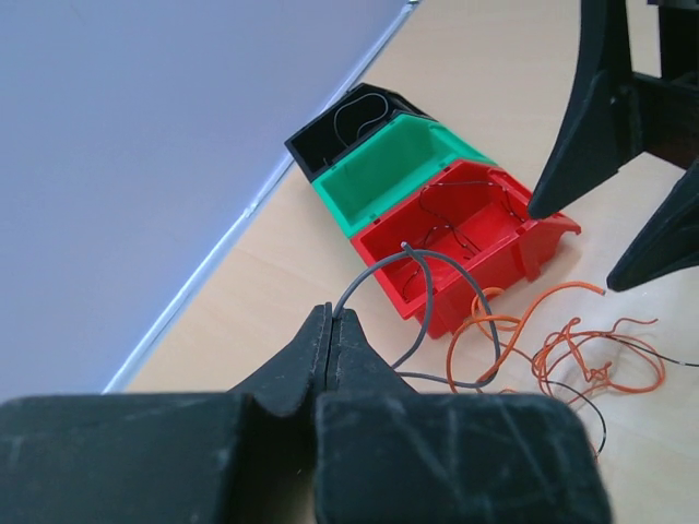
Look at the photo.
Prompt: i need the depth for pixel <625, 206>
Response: approximately 0.409 m

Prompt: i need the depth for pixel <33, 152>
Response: approximately 0.489 m

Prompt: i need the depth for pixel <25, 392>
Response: approximately 0.554 m

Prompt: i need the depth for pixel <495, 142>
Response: approximately 0.532 m

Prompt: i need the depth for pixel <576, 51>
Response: approximately 0.553 m

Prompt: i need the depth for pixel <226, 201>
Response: approximately 0.685 m

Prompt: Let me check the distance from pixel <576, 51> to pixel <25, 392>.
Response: approximately 0.848 m

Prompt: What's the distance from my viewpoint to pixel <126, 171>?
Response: approximately 0.566 m

